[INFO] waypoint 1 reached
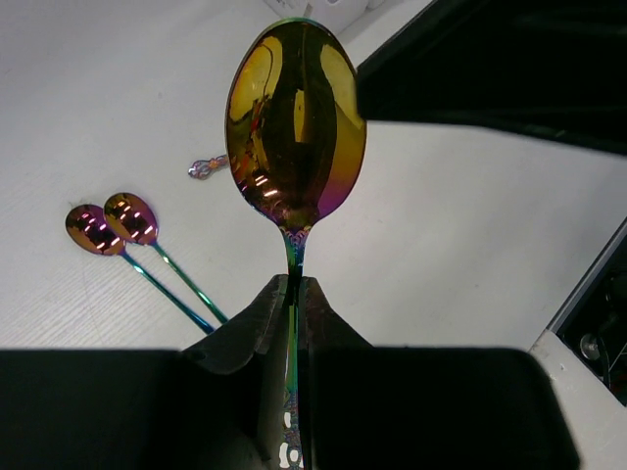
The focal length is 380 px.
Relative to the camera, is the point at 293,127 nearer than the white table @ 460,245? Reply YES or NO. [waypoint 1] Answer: YES.
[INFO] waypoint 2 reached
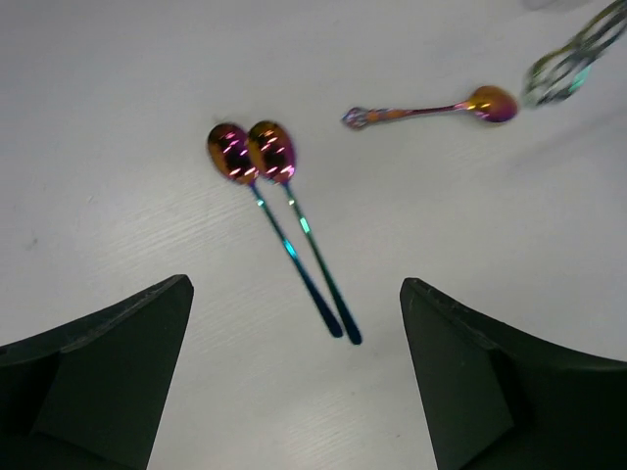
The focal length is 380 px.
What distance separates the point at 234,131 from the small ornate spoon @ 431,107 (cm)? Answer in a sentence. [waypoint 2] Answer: The vector from the point at 234,131 to the small ornate spoon @ 431,107 has a length of 18.0 cm.
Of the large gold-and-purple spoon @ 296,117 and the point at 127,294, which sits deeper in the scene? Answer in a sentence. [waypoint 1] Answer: Between the large gold-and-purple spoon @ 296,117 and the point at 127,294, the more distant from the lens is the point at 127,294.
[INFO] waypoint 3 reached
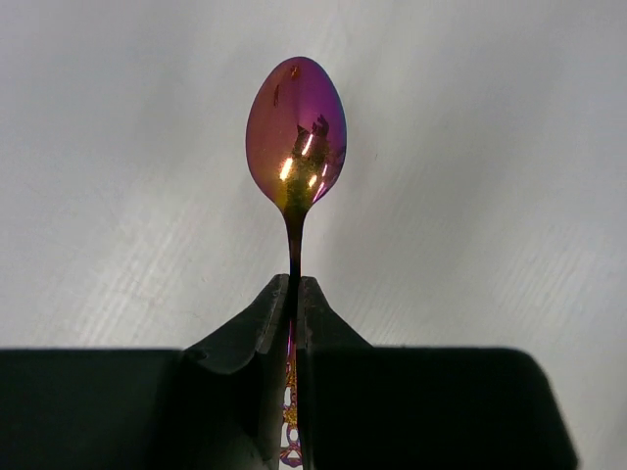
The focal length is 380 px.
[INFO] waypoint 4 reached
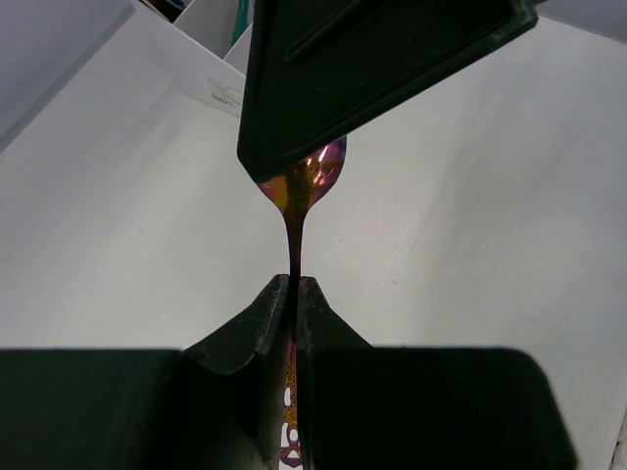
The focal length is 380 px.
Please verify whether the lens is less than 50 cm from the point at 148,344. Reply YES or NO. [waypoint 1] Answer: YES.
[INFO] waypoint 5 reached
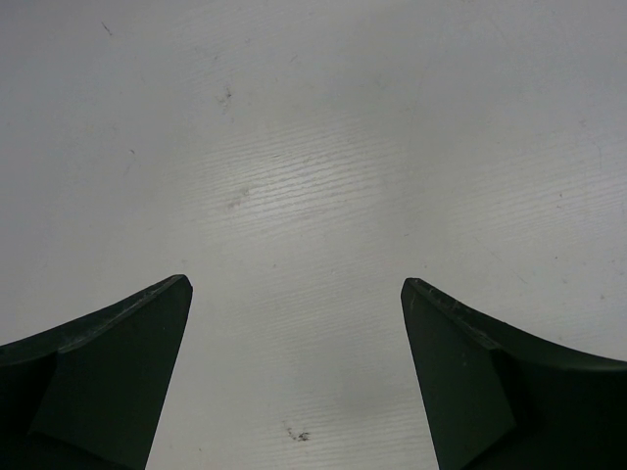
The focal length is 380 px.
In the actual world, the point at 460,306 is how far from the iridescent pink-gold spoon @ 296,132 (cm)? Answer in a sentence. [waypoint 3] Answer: Between the point at 460,306 and the iridescent pink-gold spoon @ 296,132, the distance is 14.7 cm.
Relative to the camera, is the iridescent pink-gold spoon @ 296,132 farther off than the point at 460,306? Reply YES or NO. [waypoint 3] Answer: NO.
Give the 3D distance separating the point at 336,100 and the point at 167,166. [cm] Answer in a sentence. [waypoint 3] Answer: The 3D distance between the point at 336,100 and the point at 167,166 comes to 10.3 cm.
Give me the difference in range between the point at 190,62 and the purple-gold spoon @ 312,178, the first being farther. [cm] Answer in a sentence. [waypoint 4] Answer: The depth gap between the purple-gold spoon @ 312,178 and the farther point at 190,62 is 25.9 cm.
